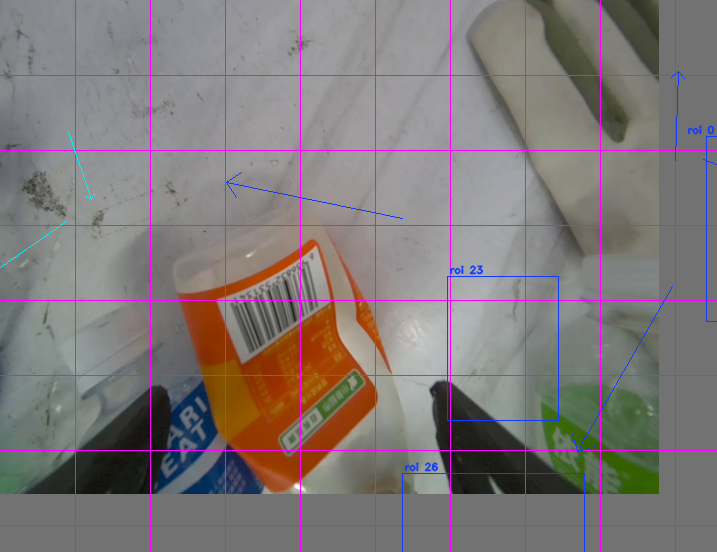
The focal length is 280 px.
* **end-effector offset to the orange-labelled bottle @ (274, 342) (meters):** left 0.007, up 0.013, forward 0.011
